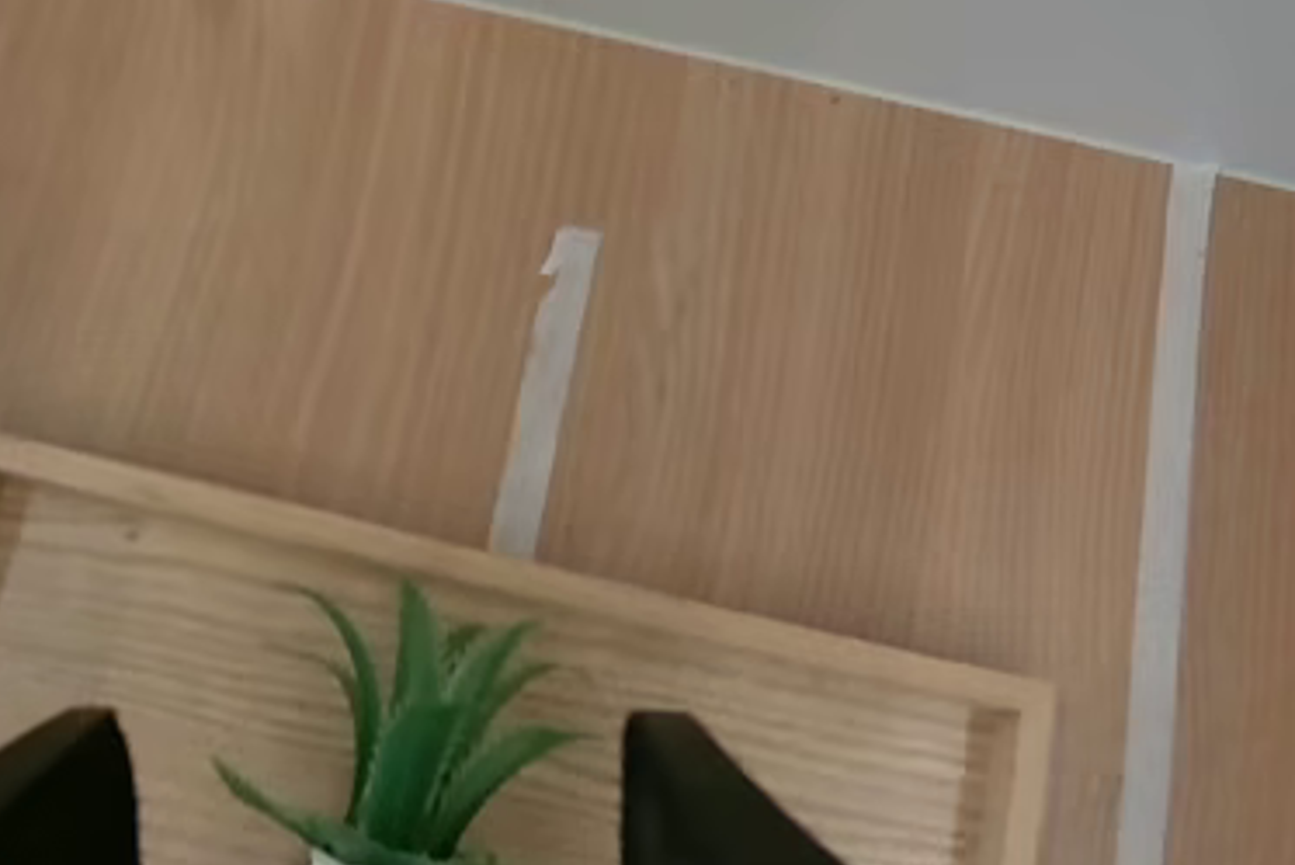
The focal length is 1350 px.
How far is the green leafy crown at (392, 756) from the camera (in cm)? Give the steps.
True size ≈ 4.8 cm
Endpoints: (346, 863), (446, 634)
Size in pixels = √((446 − 346)² + (863 − 634)²) = 250 px
Distance from the camera = focal length × true size ÷ size in pixels = 1350 × 4.8 ÷ 250 = 25.9 cm
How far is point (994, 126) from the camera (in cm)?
37.3
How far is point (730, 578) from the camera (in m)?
0.338
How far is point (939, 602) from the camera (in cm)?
33.9
